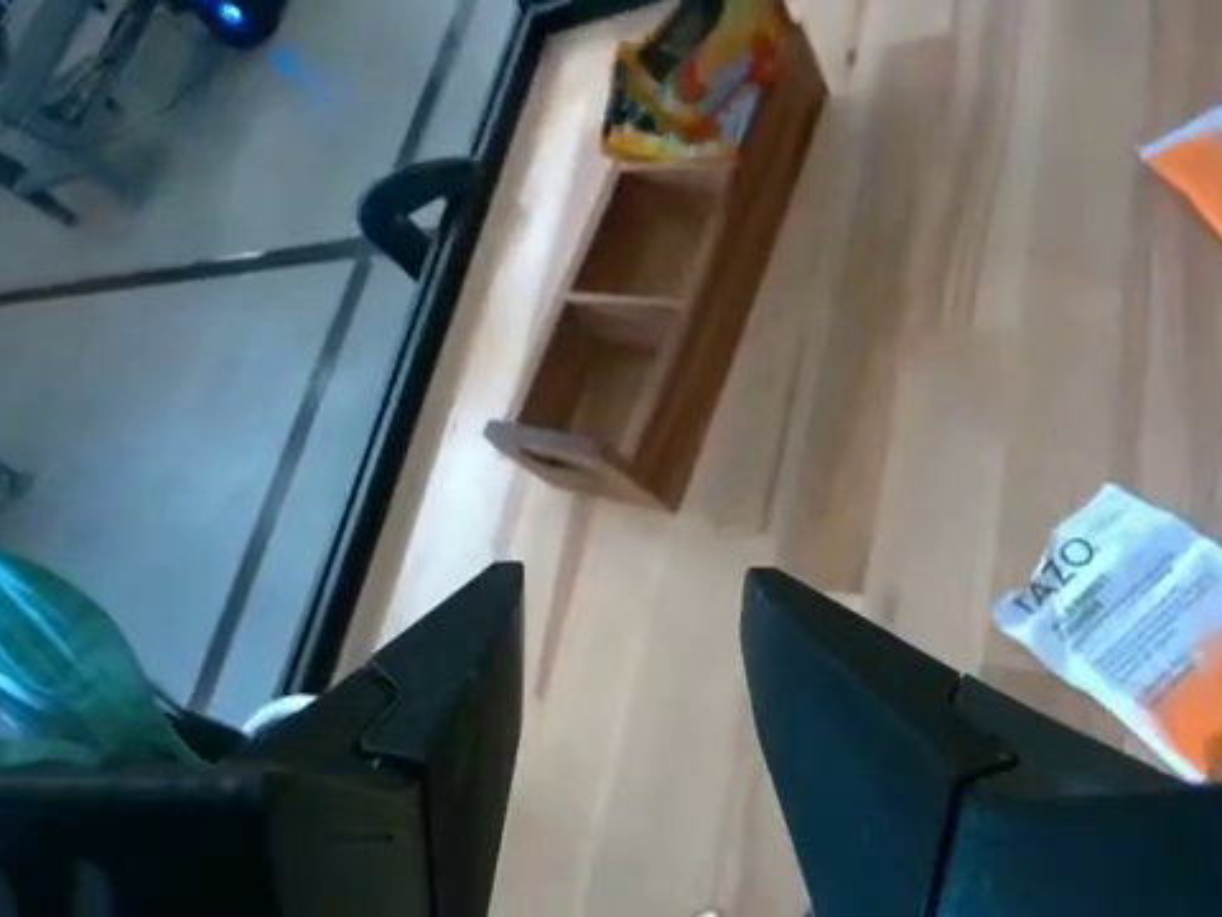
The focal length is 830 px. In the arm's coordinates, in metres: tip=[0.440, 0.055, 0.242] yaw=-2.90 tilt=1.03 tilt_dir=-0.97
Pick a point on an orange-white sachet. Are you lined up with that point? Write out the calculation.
Orange-white sachet: at (1154, 620)
Where the gripper would land, going straight down: (951, 844)
Error right in the image ≈ 0.080 m
Error up in the image ≈ 0.060 m
Image right, in the arm's axes = (cos(yaw), sin(yaw)) = (cos(-2.90), sin(-2.90)) = (-0.971, -0.239)
Image up, in the arm's axes = (-sin(yaw), cos(yaw)) = (0.239, -0.971)
Move = error right * image right + error up * image up = 0.080 * (-0.971, -0.239) + 0.060 * (0.239, -0.971) = (-0.063, -0.077) m
New position = tip + move = (0.440, 0.055) + (-0.063, -0.077) = (0.377, -0.022) m
Length of the move = sqrt((-0.063)^2 + (-0.077)^2) = 0.099 m
Lined up (within 0.02 m)? 0.099 >= 0.02, so no
